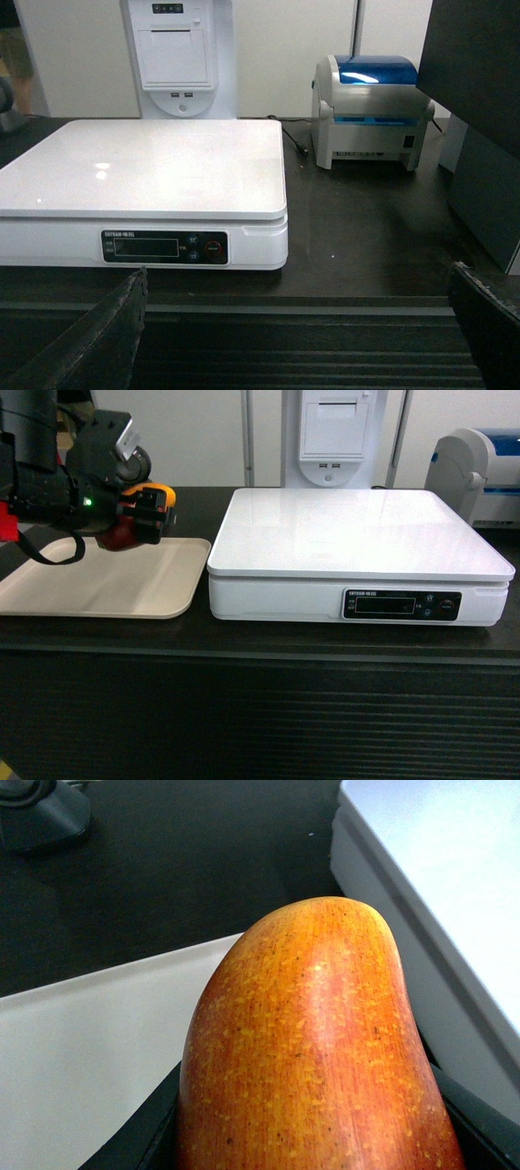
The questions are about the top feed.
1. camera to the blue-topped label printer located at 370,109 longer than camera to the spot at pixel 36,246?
Yes.
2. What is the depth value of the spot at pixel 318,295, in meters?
The spot at pixel 318,295 sits 0.389 meters from the camera.
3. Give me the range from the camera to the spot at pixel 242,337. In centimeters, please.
In this image, the depth of the spot at pixel 242,337 is roughly 41.2 centimeters.
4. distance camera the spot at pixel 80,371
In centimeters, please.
In this image, the depth of the spot at pixel 80,371 is roughly 6.9 centimeters.
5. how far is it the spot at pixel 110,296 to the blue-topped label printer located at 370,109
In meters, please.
The blue-topped label printer located at 370,109 lies at a distance from the spot at pixel 110,296 of about 0.563 meters.
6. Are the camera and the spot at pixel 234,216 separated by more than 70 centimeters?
No.
